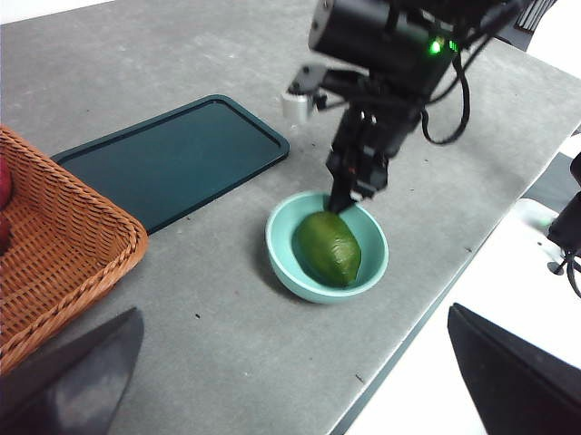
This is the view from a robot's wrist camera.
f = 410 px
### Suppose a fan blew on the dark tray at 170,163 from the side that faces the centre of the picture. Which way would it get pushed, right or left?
Left

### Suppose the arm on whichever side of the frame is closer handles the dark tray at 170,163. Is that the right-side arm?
No

